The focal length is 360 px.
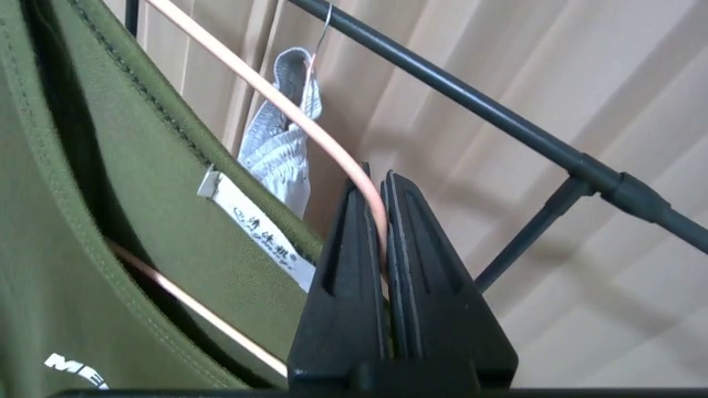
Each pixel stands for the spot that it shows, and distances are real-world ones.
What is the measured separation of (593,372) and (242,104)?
3.425 feet

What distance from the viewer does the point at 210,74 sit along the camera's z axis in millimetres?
872

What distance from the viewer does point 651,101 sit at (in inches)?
20.74

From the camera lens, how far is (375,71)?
2.261ft

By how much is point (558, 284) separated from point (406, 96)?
50.8cm

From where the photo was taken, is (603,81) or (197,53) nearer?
(603,81)

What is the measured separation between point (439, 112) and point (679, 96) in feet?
1.15

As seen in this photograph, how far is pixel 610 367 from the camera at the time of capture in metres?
0.80

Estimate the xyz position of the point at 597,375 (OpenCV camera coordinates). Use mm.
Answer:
(575, 410, 826)

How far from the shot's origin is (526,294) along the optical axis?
80.2 centimetres

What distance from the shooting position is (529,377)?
910mm

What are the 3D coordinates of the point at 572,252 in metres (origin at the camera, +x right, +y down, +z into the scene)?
(0.439, 0.105, 0.706)

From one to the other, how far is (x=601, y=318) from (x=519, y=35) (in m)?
0.61

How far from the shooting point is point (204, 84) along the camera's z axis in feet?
2.91

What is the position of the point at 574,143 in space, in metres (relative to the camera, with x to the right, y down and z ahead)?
(0.376, -0.096, 0.599)

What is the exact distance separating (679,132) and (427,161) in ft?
1.29

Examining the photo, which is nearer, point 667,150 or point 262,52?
point 667,150

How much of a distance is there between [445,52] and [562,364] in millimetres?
774

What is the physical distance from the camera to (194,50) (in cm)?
85.8

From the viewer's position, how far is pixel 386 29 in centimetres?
64.3
